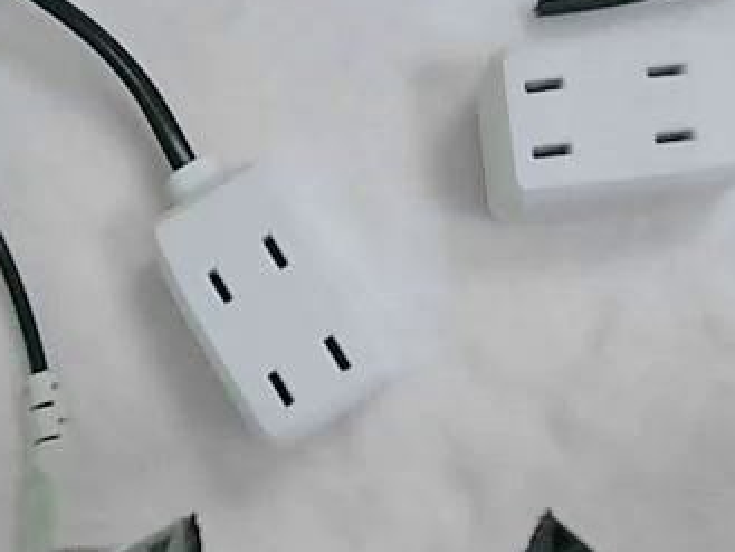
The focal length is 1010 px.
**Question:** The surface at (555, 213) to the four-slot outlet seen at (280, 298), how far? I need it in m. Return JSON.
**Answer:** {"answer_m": 0.057}

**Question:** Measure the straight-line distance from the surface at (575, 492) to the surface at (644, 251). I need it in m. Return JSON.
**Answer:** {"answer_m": 0.049}

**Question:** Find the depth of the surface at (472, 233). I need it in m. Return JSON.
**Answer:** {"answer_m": 0.206}

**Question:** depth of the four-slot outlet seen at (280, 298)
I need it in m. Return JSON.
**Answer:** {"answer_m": 0.183}

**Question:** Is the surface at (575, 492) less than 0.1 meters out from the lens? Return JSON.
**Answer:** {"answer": false}

